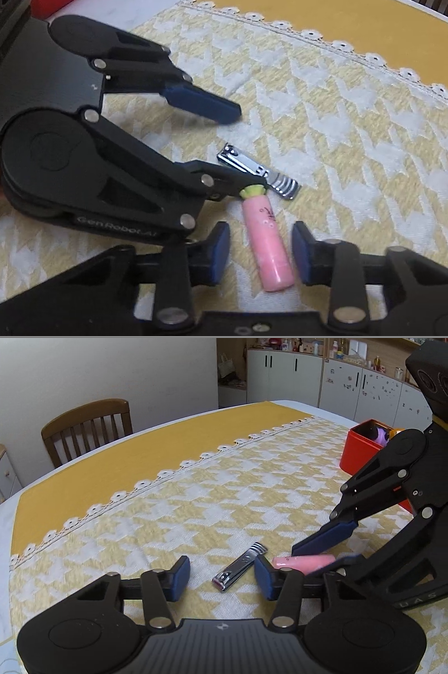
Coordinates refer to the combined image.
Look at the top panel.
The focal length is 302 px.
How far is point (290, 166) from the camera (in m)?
0.199
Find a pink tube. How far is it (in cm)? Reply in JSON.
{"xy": [270, 247], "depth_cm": 15.7}
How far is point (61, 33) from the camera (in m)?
0.126
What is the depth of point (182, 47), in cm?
28.1
